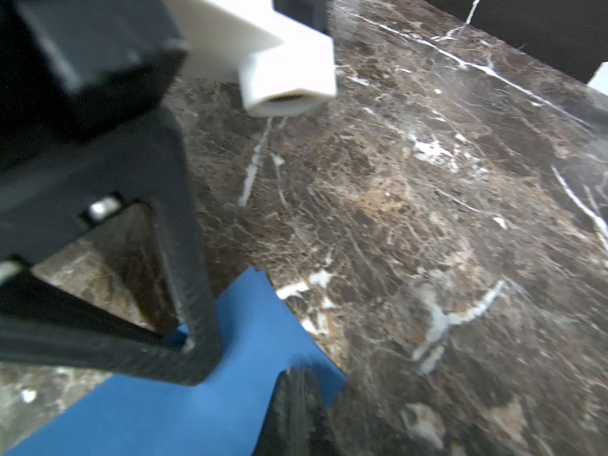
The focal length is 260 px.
Operator: Between the surface at (x=465, y=275) and the surface at (x=225, y=279), which is nearer the lens? Reply in plain English.
Robot: The surface at (x=225, y=279), it seems.
Operator: Report the depth value at the surface at (x=446, y=292). Reply in plain English.
Robot: Approximately 0.132 m.
Operator: whether the surface at (x=503, y=352) is farther from the viewer than the surface at (x=562, y=188)
Robot: No.
Operator: How far is the surface at (x=312, y=277) from where the picture was taken? Reply in plain English.
Robot: Approximately 0.125 m.
Operator: I need to know: is the surface at (x=350, y=325) over 0.05 m from the camera?
Robot: Yes.
